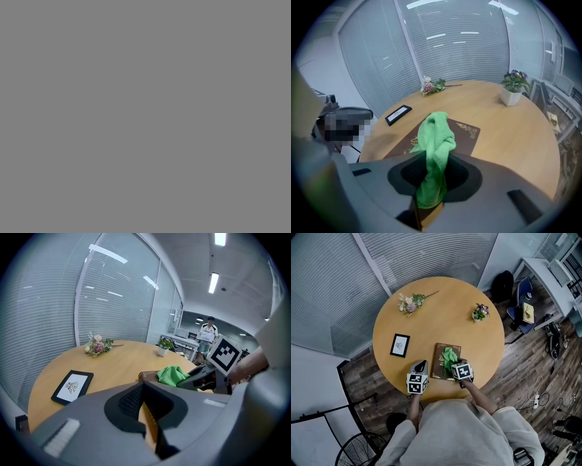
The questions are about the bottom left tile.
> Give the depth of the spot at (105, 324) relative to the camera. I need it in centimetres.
63.4 cm.
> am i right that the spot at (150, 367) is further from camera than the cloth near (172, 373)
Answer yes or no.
Yes.
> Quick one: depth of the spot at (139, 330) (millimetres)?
1096 mm.
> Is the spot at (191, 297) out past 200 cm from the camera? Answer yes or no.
Yes.
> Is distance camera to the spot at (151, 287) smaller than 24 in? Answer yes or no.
No.
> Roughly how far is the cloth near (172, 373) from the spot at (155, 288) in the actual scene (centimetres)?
144.2 cm.
